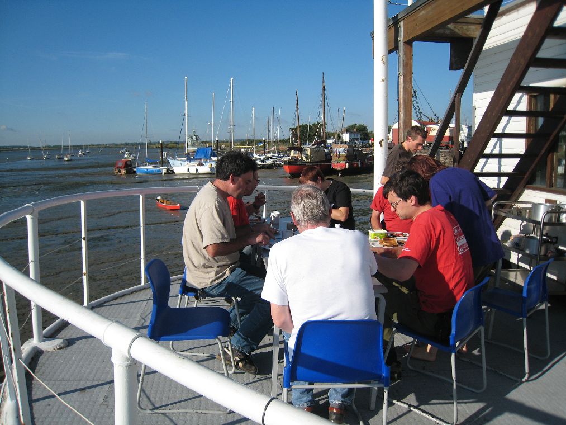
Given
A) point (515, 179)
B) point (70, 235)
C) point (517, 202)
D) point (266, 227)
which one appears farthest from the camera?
point (70, 235)

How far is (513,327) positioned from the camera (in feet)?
12.0

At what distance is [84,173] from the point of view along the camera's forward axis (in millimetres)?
55733

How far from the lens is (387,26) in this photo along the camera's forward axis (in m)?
4.78

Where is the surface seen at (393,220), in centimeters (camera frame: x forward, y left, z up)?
(427, -111, -8)

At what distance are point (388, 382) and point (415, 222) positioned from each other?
0.97 m

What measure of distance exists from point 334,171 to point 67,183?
2683cm

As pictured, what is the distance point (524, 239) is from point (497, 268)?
3.29 ft

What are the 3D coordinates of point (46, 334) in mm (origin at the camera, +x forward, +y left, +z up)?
(3415, 1902, -980)

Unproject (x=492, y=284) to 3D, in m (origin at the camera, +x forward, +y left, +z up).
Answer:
(4.43, -2.18, -0.75)

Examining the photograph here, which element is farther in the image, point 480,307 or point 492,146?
point 492,146

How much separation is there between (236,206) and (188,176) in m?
44.5

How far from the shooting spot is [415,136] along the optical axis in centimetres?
481

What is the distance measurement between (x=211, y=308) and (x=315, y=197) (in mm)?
1182

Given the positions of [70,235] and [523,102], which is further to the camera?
[70,235]

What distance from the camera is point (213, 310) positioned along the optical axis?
2840 millimetres

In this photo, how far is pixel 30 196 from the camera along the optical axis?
33042 millimetres

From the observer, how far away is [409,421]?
93.7 inches

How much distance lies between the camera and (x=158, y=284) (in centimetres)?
255

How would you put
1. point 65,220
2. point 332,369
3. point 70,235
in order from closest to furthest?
point 332,369, point 70,235, point 65,220

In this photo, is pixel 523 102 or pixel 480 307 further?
pixel 523 102

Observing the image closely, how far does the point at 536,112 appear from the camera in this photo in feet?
15.2

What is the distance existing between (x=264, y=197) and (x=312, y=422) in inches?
159
